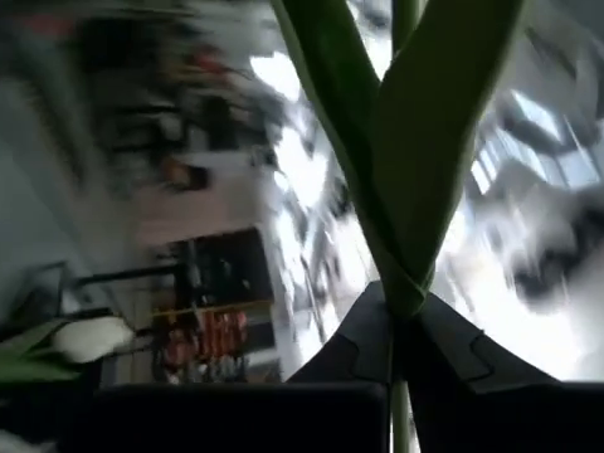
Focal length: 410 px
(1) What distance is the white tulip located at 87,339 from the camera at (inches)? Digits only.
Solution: 12.7
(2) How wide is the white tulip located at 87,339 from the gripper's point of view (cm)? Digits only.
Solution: 3.2
